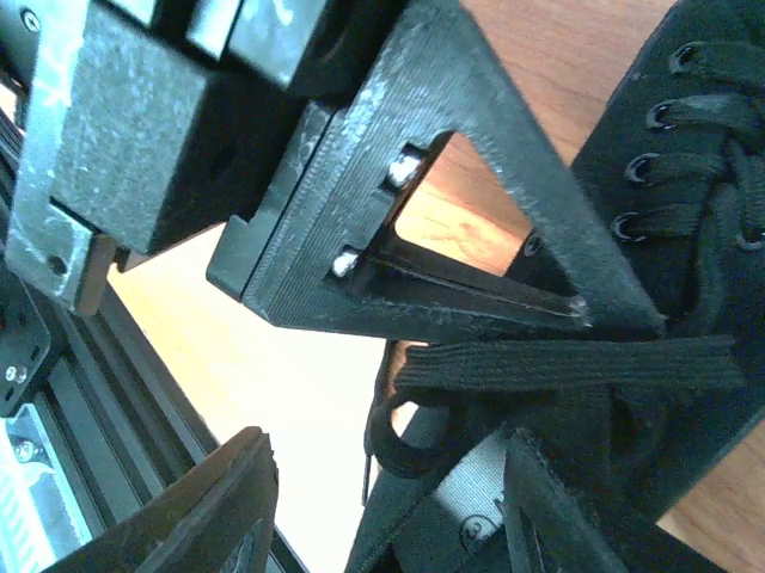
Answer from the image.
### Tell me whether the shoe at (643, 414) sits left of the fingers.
Nope.

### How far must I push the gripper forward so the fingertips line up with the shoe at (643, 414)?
14 millimetres.

